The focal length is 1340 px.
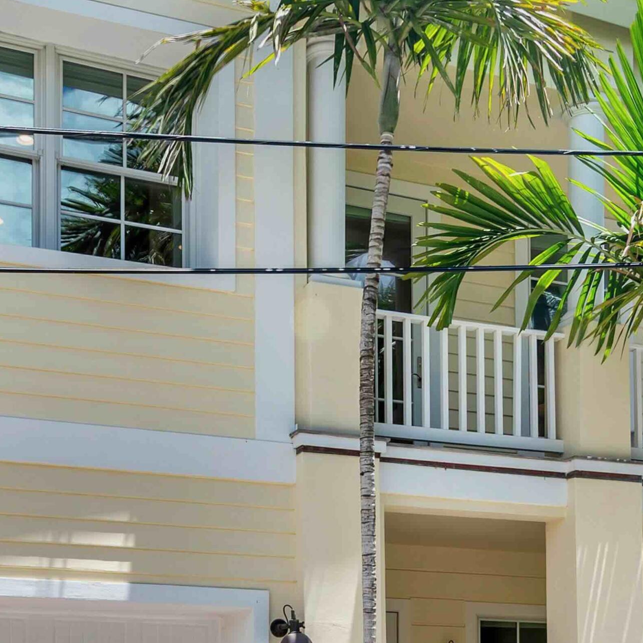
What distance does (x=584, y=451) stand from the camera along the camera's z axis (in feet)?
31.1

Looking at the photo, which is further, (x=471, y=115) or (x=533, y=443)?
(x=471, y=115)

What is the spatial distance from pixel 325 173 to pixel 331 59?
2.95 ft

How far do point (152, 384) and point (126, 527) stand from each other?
0.92m

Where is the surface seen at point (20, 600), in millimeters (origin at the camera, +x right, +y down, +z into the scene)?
(-1810, 1675, 7867)

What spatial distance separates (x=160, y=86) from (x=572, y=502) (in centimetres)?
396

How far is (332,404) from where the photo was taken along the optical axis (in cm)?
885

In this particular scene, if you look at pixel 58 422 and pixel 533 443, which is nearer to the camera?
pixel 58 422

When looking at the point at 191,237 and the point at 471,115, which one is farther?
the point at 471,115

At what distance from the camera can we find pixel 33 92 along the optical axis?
900 centimetres

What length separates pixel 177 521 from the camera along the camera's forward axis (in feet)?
27.0

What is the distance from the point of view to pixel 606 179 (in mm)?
9813

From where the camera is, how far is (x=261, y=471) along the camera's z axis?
854 cm

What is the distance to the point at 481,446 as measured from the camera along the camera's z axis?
30.8 ft

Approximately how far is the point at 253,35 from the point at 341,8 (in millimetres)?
526

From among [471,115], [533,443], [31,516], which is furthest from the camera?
[471,115]

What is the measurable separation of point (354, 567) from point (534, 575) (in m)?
3.89

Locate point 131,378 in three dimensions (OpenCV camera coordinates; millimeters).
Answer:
(-1182, 354, 8314)

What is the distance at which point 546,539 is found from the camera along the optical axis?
10.0 meters

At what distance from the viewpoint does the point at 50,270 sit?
776 cm

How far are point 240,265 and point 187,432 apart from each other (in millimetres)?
1241

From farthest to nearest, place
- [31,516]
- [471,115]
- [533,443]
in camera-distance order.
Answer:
1. [471,115]
2. [533,443]
3. [31,516]

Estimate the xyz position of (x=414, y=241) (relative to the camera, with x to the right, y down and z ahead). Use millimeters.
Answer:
(728, -619, 10858)
